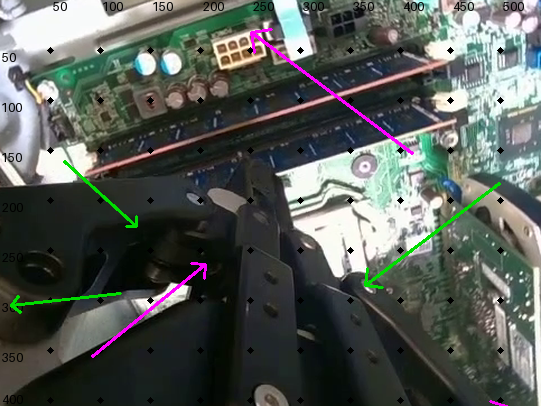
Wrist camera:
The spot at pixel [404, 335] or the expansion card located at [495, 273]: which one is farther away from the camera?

the expansion card located at [495, 273]

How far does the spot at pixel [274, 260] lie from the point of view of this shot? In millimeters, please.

97 millimetres

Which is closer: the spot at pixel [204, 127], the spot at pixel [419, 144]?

the spot at pixel [204, 127]

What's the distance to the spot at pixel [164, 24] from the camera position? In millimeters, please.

177 millimetres

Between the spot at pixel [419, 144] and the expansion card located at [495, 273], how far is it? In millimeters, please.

64 millimetres

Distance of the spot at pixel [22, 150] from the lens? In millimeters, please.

194 millimetres

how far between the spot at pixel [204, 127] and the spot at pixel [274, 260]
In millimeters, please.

83 millimetres

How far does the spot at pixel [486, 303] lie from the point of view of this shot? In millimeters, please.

196 millimetres

